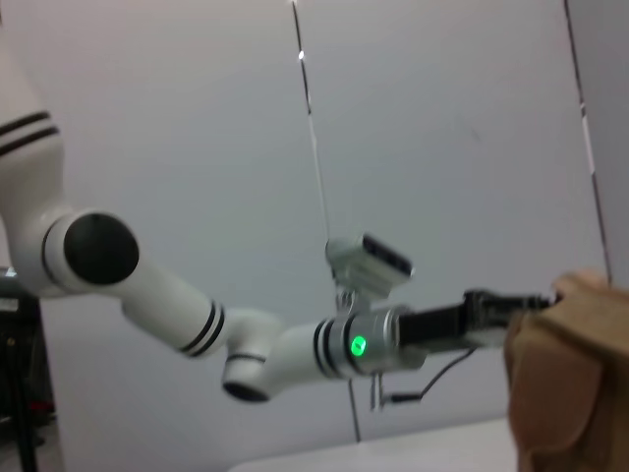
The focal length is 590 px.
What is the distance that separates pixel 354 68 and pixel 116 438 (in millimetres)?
621

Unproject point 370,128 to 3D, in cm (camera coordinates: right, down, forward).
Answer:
(7.2, -16.1, 87.8)

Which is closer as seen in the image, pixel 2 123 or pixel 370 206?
pixel 2 123

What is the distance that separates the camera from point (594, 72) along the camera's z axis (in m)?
0.86

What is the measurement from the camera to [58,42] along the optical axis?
84.5cm

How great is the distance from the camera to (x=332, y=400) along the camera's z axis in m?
0.85

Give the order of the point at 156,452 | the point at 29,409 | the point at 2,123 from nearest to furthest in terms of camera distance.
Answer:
the point at 2,123 → the point at 156,452 → the point at 29,409

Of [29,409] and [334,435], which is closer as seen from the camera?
[334,435]

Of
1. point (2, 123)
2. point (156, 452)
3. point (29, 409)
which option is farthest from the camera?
point (29, 409)

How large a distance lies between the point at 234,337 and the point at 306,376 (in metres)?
0.09

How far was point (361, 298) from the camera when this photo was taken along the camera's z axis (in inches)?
22.00

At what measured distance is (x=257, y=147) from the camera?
86.2cm

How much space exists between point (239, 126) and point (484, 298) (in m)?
0.53

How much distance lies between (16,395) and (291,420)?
96.9 cm

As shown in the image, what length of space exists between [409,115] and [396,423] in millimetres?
449

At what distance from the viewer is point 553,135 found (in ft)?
2.93

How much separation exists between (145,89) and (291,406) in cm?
49.5

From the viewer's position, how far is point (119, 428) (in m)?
0.82

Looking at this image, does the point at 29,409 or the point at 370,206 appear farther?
the point at 29,409

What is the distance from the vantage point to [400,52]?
88.6cm

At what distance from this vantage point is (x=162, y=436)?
824 mm

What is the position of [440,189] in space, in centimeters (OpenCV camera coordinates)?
(17.7, -7.1, 87.9)

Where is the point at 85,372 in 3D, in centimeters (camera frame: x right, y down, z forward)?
(-32.2, 18.4, 81.9)
